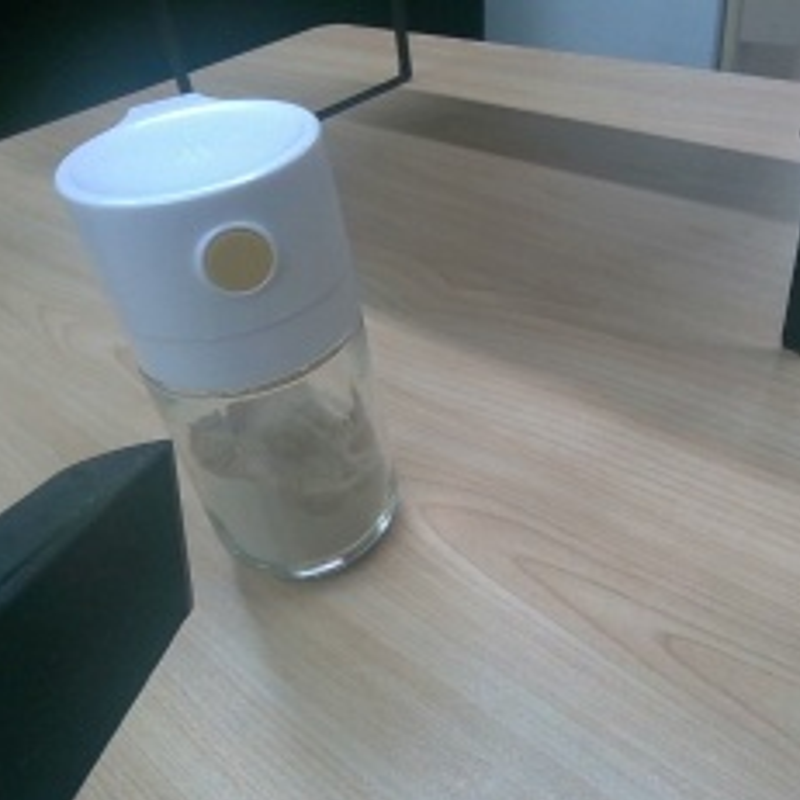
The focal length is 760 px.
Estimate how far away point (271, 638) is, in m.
0.258
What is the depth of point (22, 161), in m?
0.653
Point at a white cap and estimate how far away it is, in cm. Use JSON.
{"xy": [247, 341], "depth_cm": 20.1}
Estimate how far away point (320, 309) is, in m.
0.209
